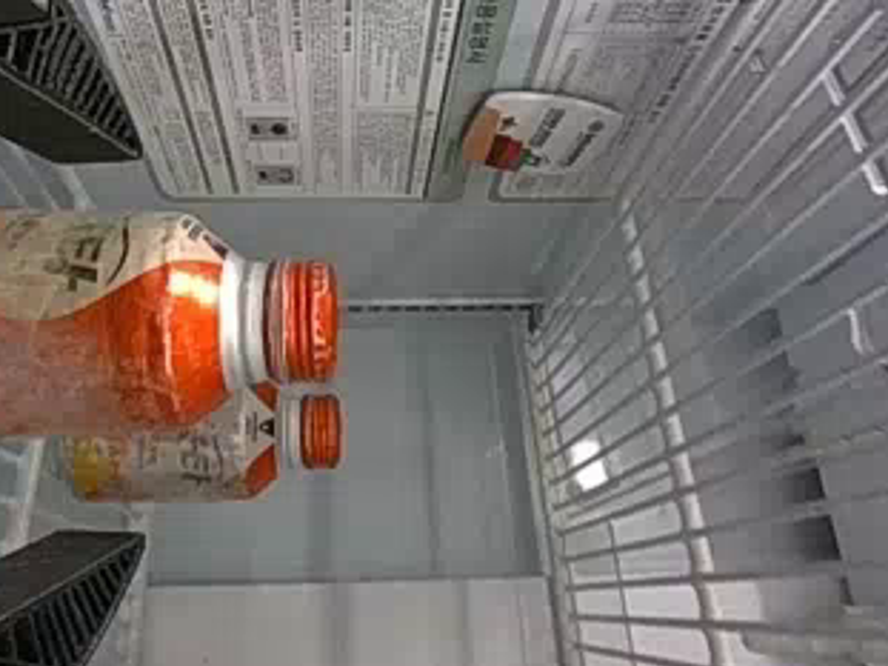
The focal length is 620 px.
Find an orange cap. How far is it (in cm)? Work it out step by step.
Location: (321, 407)
Endpoints: (321, 395), (321, 467)
Size in pixels = 467 - 395 = 72 px
Physical size ≈ 3.4 cm
Depth = focal length · physical size / size in pixels = 620 · 3.4 / 72 = 29.3 cm
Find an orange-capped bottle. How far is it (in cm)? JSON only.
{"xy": [72, 321], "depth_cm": 15.4}
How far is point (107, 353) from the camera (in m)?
0.155
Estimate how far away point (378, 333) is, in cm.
48.6
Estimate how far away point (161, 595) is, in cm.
40.0
